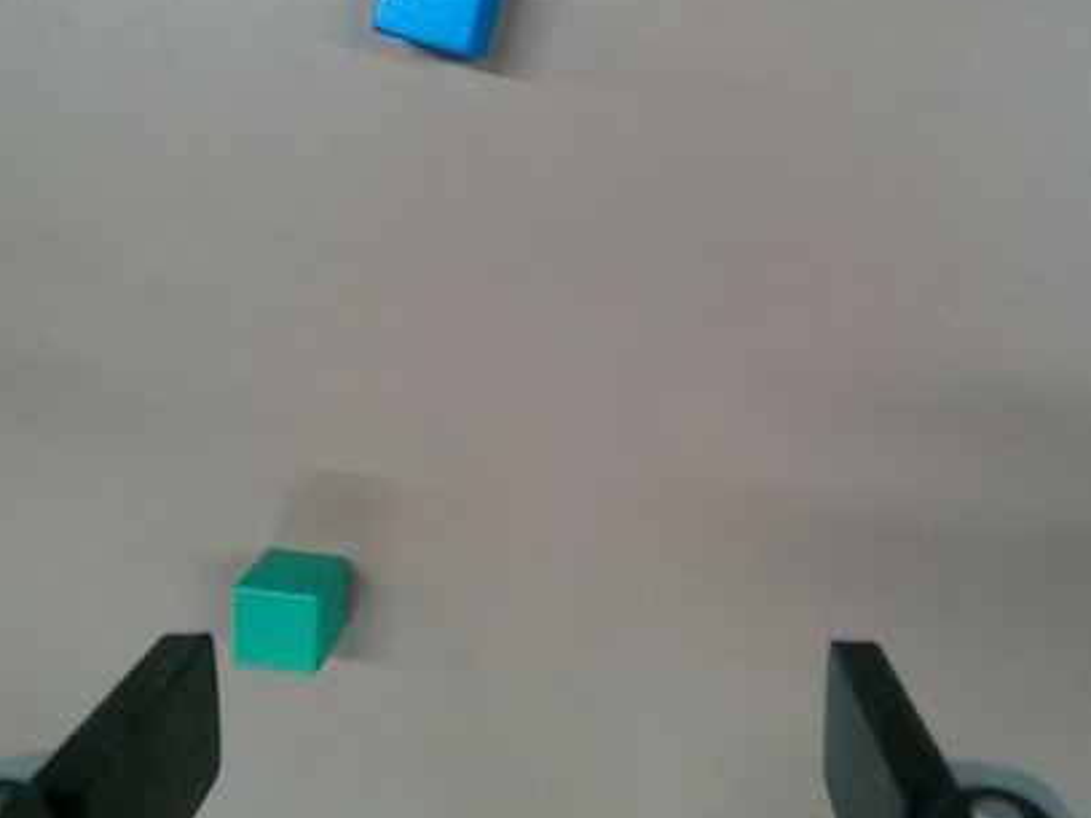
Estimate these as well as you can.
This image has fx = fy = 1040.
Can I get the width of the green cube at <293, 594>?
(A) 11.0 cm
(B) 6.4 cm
(B) 6.4 cm
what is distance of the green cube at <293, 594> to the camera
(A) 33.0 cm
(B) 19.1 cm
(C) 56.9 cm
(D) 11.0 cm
(C) 56.9 cm
